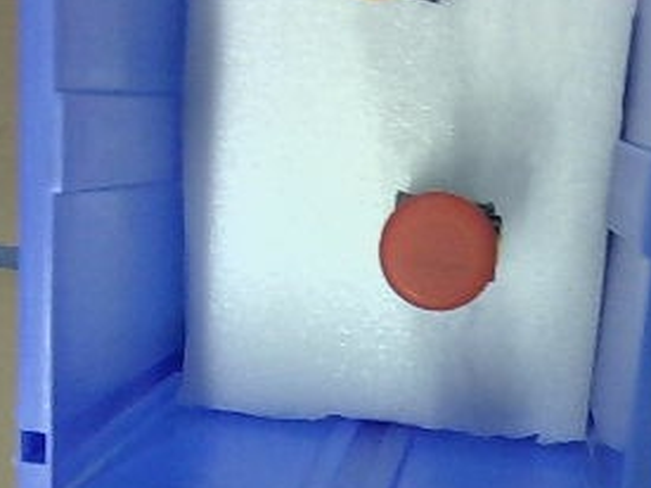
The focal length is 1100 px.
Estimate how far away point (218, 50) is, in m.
0.413
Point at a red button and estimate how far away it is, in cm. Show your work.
Location: (441, 242)
Opposite edges: (379, 251), (495, 251)
Size in the image = 495 − 379 = 116 px
Physical size ≈ 3.7 cm
Distance from the camera = focal length × physical size / size in the image = 1100 × 3.7 / 116 = 35.1 cm
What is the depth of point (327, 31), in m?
0.408
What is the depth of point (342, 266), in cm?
42.8
